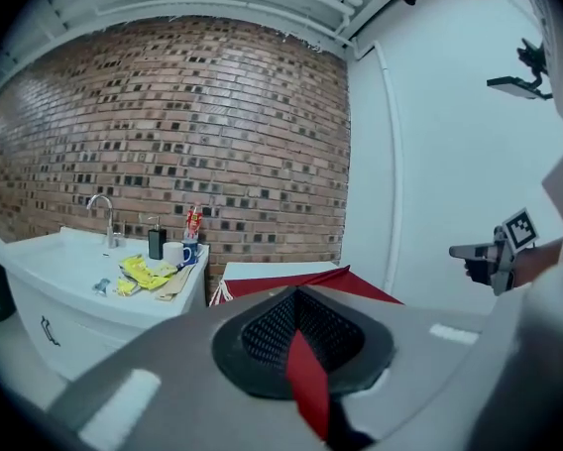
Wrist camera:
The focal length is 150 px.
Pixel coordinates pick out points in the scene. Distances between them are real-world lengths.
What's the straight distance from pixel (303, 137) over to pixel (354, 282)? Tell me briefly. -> Approximately 85.5 cm.
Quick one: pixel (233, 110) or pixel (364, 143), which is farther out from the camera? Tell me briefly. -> Pixel (364, 143) is farther.
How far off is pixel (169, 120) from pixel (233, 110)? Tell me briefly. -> 34.4 cm or so.
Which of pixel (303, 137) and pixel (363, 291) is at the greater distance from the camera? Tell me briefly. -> It's pixel (303, 137).
